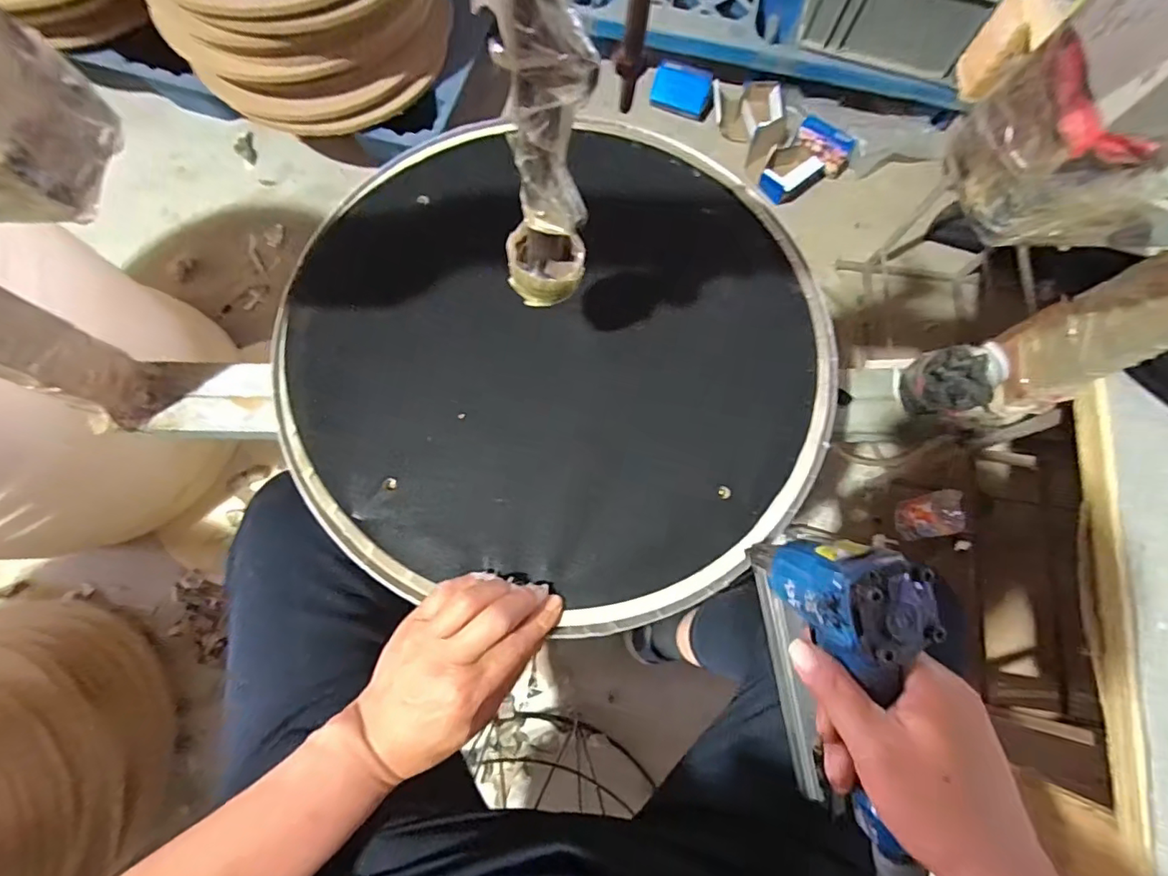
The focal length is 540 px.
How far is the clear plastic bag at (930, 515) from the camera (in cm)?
88.3
